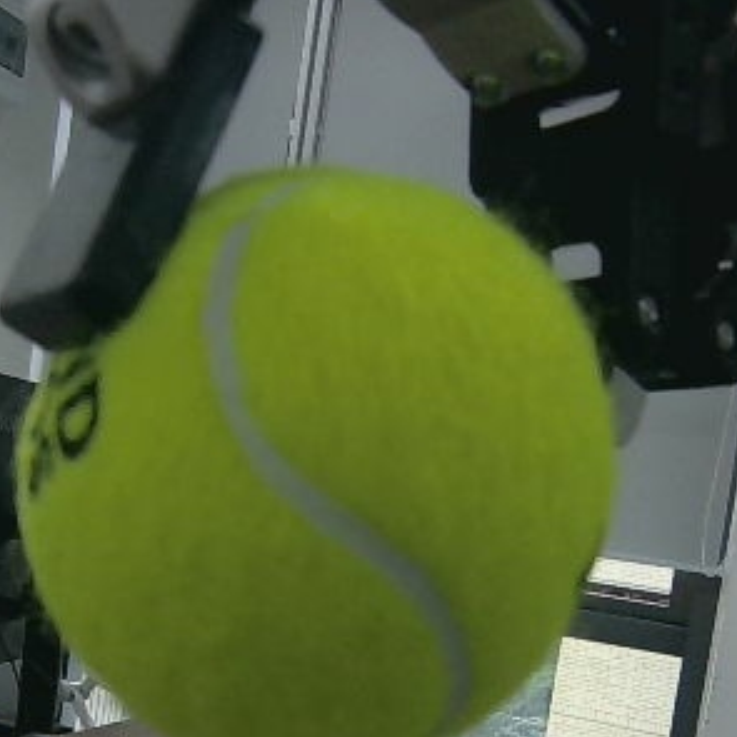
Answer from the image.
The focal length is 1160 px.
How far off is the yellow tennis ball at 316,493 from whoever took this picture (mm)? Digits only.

110

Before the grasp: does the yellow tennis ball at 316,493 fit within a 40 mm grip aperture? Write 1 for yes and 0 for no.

0

